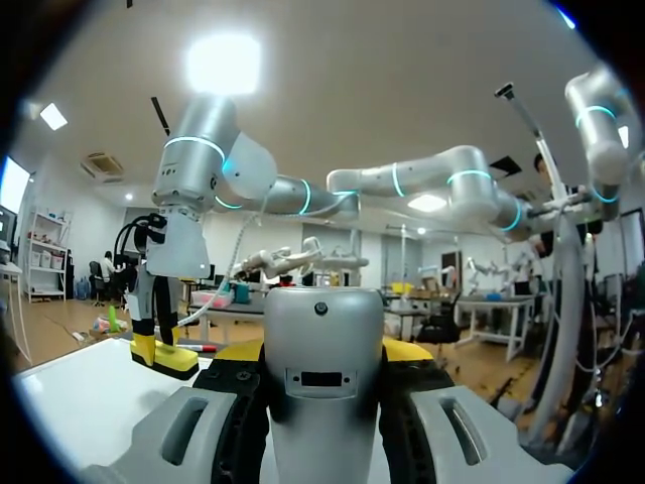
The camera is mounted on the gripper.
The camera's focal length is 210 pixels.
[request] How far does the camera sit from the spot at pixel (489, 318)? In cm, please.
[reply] 261.1 centimeters or so.
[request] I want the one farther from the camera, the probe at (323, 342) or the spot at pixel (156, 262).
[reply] Probably the spot at pixel (156, 262).
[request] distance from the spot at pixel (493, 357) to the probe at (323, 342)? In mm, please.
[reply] About 3080 millimeters, straight-line.
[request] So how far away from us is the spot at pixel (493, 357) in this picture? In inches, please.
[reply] The camera is 72.7 inches from the spot at pixel (493, 357).
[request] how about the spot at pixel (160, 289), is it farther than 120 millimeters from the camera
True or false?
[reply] true
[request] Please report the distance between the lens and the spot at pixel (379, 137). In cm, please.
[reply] About 226.3 centimeters from the camera.
